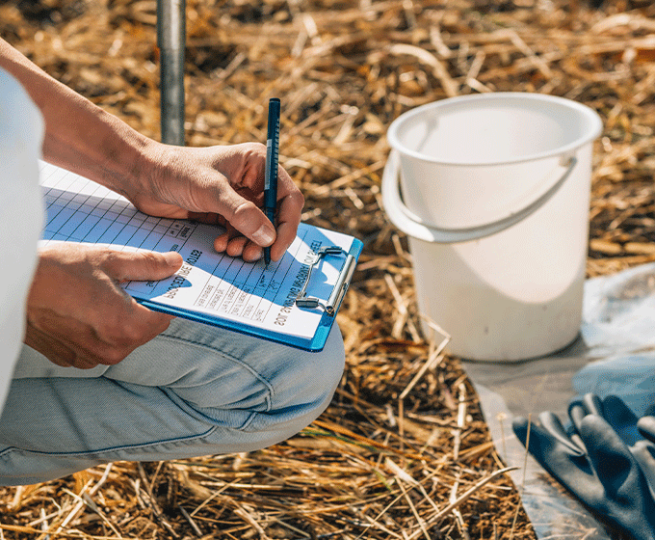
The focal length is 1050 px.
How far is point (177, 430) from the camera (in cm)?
91.4
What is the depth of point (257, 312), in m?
0.843
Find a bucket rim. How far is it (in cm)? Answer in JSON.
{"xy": [494, 97], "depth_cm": 131.5}
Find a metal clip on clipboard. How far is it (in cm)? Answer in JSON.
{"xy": [337, 284], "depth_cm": 89.0}
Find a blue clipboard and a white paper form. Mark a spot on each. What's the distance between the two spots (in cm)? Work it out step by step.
Blue clipboard: pixel (301, 302), depth ≈ 86.2 cm
White paper form: pixel (202, 263), depth ≈ 89.5 cm
Offset across the image ≈ 9.0 cm
Depth offset = 89.5 - 86.2 = 3.3 cm
Distance = sqrt(offset across the image^2 + depth offset^2) = sqrt(9.0^2 + 3.3^2) = 9.6 cm
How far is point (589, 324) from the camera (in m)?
1.357
